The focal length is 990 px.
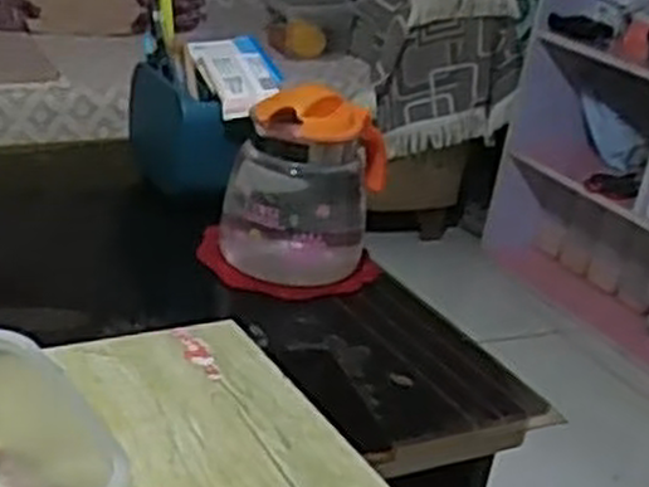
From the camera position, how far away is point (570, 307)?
208.4 centimetres

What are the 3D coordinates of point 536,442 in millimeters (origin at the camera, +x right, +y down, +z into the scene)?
(373, 352, 1770)

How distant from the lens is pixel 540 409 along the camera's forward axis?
0.901 meters

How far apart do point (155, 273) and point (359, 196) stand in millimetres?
355

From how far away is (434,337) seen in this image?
977mm

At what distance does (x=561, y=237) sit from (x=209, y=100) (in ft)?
3.800

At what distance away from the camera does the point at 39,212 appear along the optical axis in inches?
94.73

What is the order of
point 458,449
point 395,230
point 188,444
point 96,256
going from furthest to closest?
point 96,256 → point 395,230 → point 458,449 → point 188,444

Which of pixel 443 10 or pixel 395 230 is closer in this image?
pixel 443 10

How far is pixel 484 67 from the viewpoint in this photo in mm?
2007

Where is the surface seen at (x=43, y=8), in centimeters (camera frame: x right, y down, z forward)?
(-56.0, -46.8, 195.1)

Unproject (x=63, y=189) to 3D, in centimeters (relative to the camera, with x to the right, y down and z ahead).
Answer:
(-63.5, -13.2, 237.4)

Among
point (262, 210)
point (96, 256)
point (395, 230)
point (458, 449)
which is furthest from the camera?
point (96, 256)

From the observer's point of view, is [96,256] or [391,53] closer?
[391,53]

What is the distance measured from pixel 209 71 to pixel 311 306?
1.004ft

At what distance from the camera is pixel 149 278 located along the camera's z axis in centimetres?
126.8

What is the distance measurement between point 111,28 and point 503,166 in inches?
33.60

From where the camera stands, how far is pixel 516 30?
6.733 feet

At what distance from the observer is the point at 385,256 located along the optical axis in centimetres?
220.8

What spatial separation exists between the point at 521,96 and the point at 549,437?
0.686m

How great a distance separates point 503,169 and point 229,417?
155.2cm

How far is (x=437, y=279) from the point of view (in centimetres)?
226.9

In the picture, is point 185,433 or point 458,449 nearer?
point 185,433
